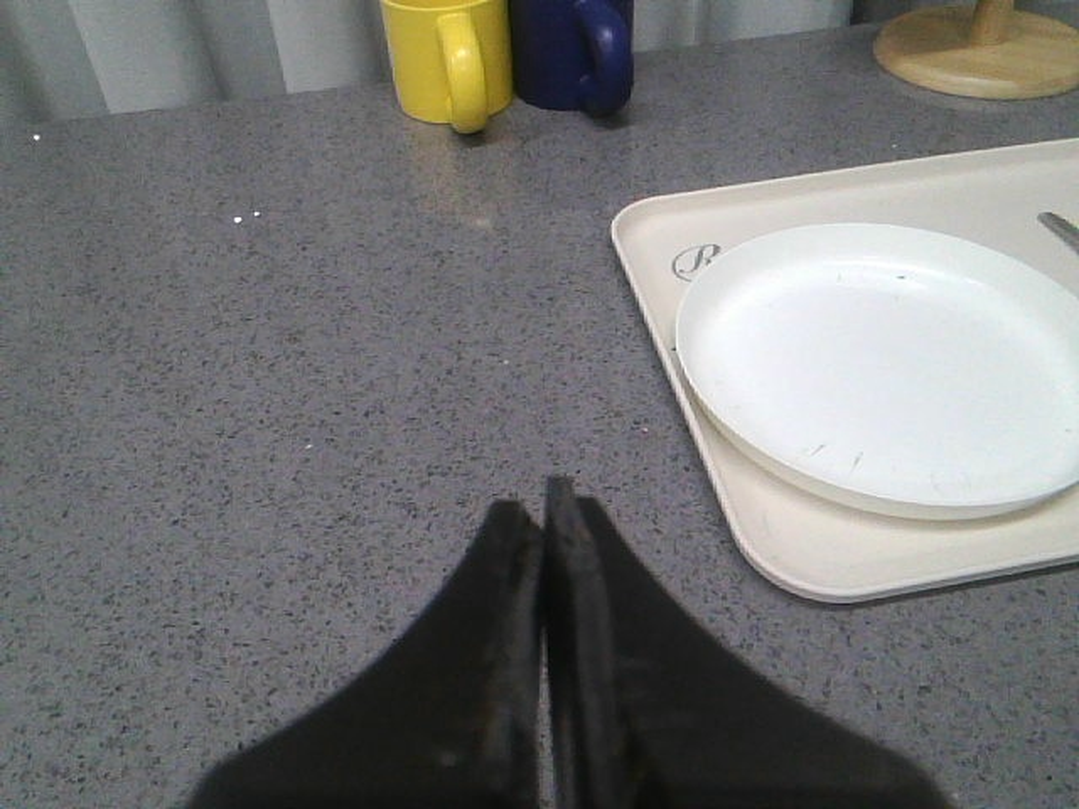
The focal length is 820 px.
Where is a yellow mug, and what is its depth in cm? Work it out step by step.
Position in the image: (450, 63)
Opposite edges: (393, 66), (509, 66)
Size in pixels = 509 - 393 = 116 px
Real size: about 8.1 cm
Distance from the camera = focal length * real size / size in pixels = 820 * 8.1 / 116 = 57.3 cm
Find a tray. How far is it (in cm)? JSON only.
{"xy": [821, 548], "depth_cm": 31.0}
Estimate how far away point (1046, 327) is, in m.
0.384
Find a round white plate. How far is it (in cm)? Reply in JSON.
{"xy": [889, 366], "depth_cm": 37.7}
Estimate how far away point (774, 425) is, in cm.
35.4
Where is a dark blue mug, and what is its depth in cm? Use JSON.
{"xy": [570, 42], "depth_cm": 55.9}
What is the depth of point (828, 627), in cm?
28.8
